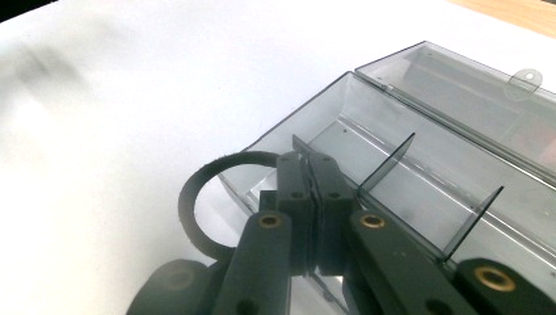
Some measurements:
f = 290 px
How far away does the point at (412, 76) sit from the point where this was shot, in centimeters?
25.0

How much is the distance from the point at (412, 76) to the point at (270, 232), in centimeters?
23.6

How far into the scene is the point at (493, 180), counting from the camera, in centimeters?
16.8

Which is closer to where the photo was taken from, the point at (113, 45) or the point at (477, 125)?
point at (477, 125)

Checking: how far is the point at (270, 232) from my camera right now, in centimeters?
6.8

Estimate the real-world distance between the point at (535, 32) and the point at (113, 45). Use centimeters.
44.3

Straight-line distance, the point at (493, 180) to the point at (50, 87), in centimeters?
40.5

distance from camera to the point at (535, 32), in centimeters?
26.8

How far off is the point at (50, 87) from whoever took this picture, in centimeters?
30.2

